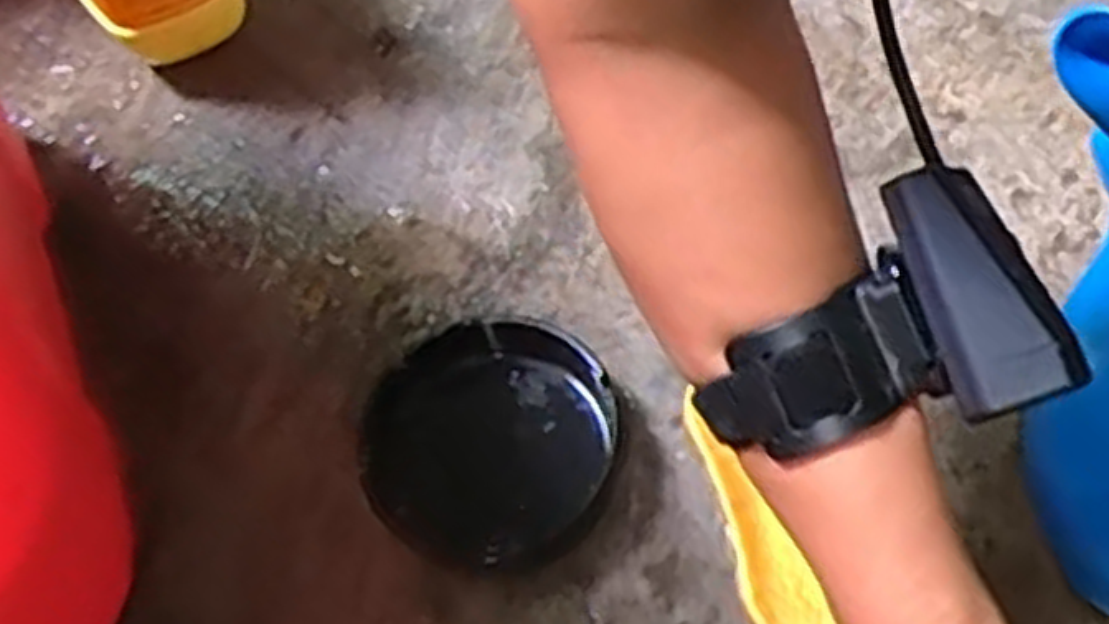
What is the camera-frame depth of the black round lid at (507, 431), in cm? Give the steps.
Edges: (359, 443), (623, 443)
Real size across the line of sight ≈ 10.7 cm
Size in pixels = 623 - 359 = 264 px
Focal length ≈ 1210 px
Distance = focal length · real size / size in pixels = 1210 · 10.7 / 264 = 49.0 cm
